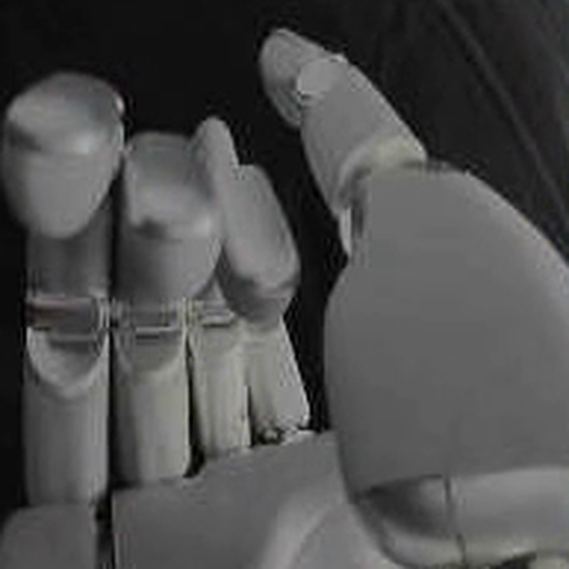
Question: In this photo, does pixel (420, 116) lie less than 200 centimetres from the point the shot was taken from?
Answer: Yes

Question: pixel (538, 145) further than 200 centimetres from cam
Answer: No

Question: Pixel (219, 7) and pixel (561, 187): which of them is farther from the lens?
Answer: Pixel (561, 187)

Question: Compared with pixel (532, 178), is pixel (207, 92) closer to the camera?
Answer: Yes

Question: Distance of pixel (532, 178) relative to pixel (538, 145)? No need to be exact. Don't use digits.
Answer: Eleven centimetres

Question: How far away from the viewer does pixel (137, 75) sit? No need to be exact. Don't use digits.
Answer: Fifty-five centimetres

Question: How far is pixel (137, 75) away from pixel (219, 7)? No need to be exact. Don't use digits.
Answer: Eighteen centimetres

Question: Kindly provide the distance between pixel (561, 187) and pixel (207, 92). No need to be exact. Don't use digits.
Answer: One hundred thirty-two centimetres

